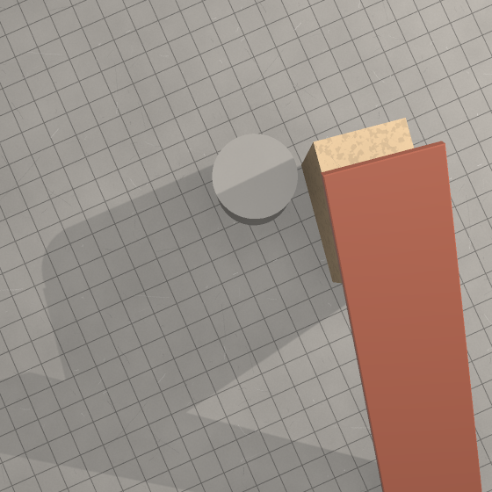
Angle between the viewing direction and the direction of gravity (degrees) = 2
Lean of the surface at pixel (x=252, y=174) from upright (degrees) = 90
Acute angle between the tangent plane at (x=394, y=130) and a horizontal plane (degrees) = 0
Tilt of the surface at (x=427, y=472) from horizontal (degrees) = 27
